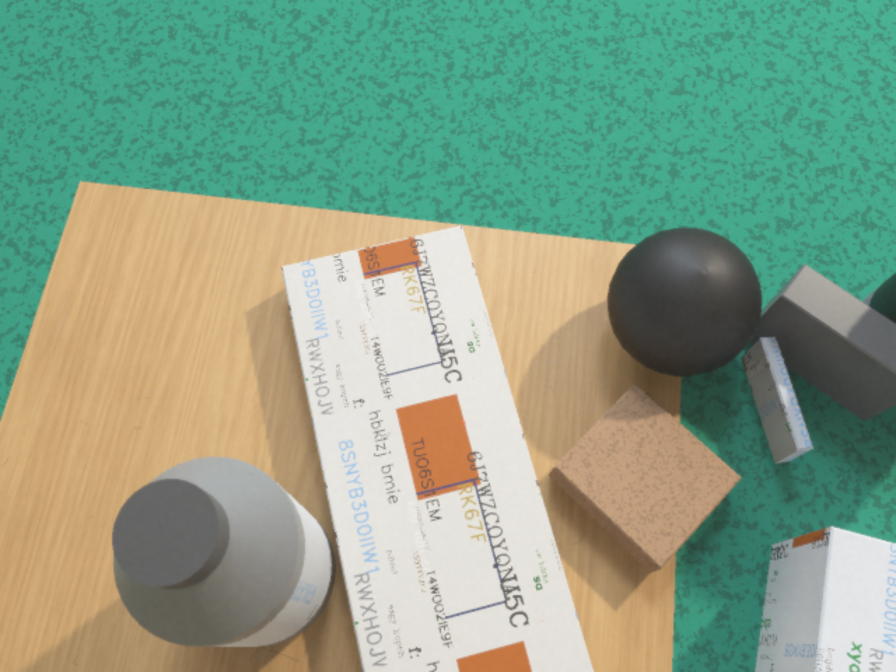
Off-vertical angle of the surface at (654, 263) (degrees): 53
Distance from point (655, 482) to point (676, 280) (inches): 3
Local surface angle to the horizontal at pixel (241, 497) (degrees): 57
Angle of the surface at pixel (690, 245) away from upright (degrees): 65
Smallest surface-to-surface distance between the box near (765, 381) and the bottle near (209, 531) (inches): 8
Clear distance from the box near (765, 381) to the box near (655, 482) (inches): 1
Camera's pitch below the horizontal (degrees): 69
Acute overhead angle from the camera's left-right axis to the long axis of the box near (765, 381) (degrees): 80
